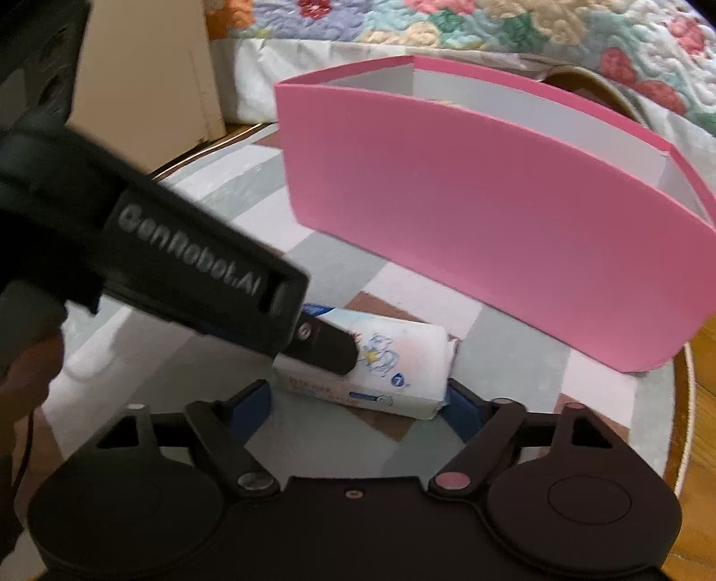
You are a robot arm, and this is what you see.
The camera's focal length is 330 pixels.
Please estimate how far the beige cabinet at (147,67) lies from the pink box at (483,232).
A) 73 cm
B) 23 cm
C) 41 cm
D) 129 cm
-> C) 41 cm
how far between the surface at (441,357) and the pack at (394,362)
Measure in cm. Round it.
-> 2 cm
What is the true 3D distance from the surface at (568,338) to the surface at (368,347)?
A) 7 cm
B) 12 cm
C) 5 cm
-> B) 12 cm
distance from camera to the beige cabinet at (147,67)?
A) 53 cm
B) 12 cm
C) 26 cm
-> C) 26 cm
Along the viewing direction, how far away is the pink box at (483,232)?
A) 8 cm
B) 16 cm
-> B) 16 cm
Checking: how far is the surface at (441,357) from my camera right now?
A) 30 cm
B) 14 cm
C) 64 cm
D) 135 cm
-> B) 14 cm
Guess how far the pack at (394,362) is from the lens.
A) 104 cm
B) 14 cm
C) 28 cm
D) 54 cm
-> B) 14 cm
